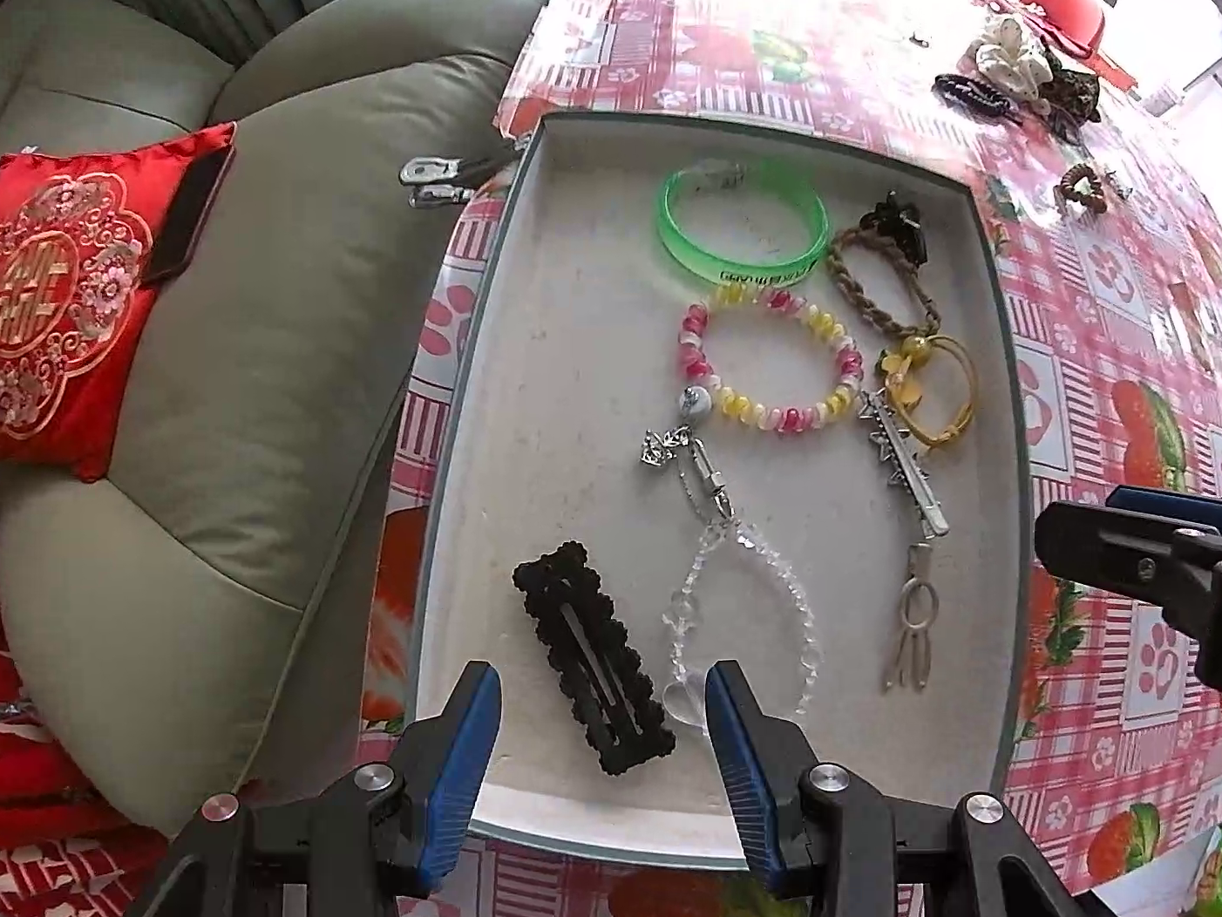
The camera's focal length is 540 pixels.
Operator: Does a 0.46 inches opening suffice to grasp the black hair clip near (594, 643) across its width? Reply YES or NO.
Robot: NO
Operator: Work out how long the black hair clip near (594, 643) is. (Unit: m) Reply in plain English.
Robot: Tip to tip, the black hair clip near (594, 643) measures about 0.080 meters.
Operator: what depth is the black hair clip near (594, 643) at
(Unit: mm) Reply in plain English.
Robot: Looking through the camera, the black hair clip near (594, 643) is about 184 millimeters away.
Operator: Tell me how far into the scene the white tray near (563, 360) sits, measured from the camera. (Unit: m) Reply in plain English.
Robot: Along the camera's viewing axis, the white tray near (563, 360) is 0.204 meters out.
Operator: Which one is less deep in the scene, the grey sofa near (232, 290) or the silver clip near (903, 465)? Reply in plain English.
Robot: Of the grey sofa near (232, 290) and the silver clip near (903, 465), the one in front from the camera's view is the silver clip.
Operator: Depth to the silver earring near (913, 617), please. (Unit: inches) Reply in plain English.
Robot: Seen from the camera, the silver earring near (913, 617) lies at a depth of 7.1 inches.
